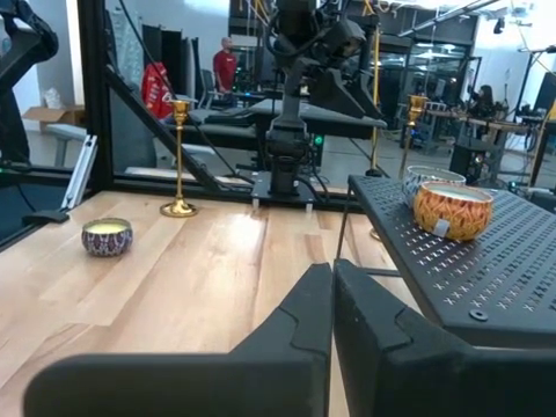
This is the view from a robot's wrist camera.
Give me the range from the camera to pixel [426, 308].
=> 211 mm
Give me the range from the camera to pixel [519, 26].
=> 4099 mm
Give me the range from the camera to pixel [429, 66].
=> 4370 mm
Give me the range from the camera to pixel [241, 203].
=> 767 mm
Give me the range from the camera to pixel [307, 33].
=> 567 mm
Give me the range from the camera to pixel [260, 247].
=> 576 mm
